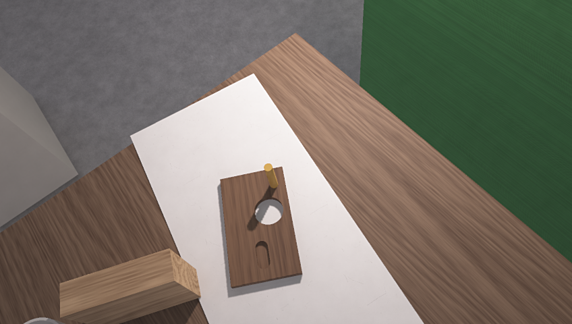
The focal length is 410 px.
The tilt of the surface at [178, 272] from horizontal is 90°.
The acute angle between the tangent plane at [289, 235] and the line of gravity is 90°.
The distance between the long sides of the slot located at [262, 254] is 1.9 cm.
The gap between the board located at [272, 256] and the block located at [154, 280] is 4.9 cm.
